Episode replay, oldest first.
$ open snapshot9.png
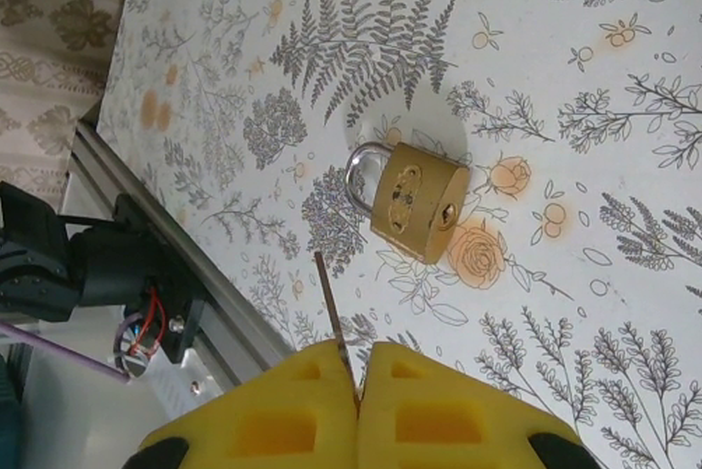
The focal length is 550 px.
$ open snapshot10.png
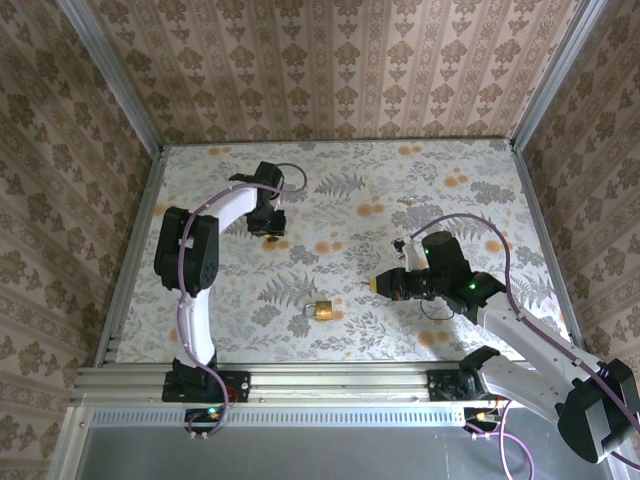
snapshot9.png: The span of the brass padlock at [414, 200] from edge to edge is 5cm.
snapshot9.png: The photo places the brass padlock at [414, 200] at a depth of 25cm.
